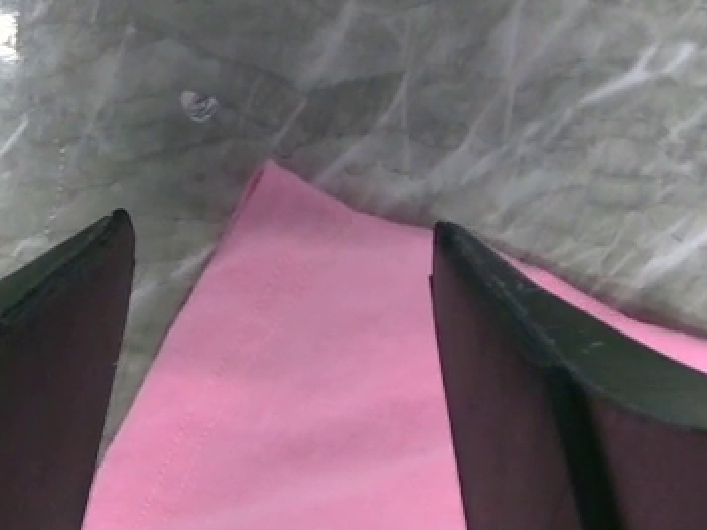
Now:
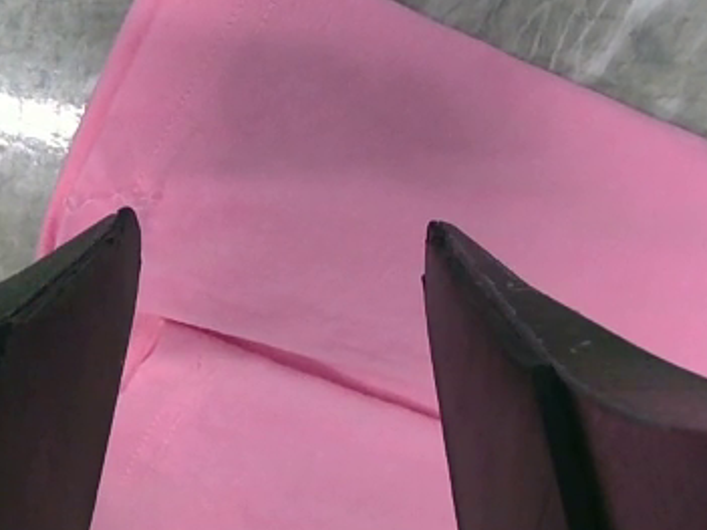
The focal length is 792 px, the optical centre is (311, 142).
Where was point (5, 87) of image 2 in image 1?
out of view
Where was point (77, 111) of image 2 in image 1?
hidden
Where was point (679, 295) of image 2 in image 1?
hidden
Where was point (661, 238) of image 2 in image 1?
hidden
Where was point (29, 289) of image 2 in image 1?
on the gripper
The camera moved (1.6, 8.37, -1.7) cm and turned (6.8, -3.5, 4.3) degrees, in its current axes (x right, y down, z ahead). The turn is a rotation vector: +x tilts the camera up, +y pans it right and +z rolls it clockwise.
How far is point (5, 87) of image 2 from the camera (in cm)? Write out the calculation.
Same point in image 1: out of view, so can't triangulate
Estimated depth ≈ 19.2 cm
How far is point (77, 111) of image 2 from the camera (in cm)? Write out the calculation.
Same point in image 1: hidden, so can't triangulate
Estimated depth ≈ 19.6 cm
